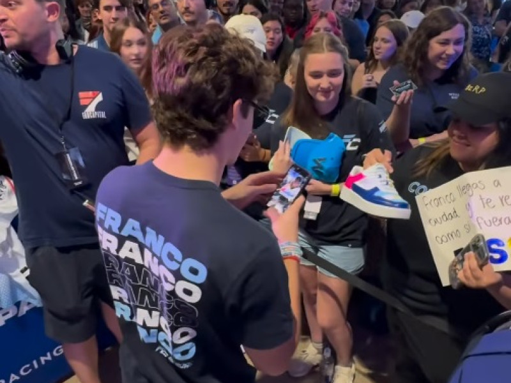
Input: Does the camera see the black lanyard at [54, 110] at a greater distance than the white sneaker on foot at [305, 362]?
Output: no
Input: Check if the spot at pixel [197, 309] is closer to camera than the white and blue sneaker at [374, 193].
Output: yes
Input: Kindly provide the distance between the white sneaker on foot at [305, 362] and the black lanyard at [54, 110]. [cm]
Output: 159.7 centimeters
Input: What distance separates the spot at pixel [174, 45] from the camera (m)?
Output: 1.960 meters
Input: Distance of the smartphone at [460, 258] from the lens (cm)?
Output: 237.3 centimeters
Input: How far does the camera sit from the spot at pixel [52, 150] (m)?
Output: 2.744 meters
